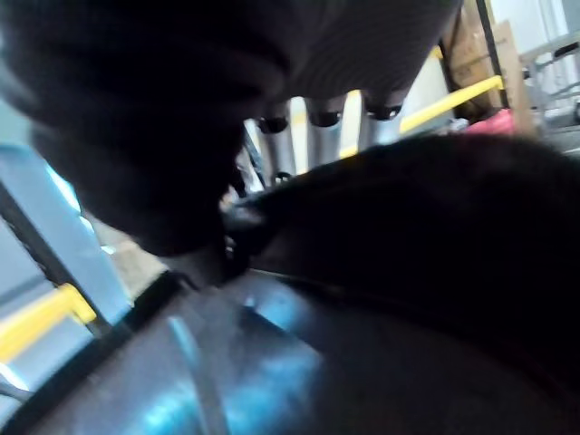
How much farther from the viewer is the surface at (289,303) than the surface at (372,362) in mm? About 22 mm.
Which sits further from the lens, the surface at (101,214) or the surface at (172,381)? The surface at (172,381).
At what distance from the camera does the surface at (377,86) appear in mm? About 94 mm.
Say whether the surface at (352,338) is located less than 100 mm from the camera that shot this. Yes.
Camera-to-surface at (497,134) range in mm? About 80 mm.
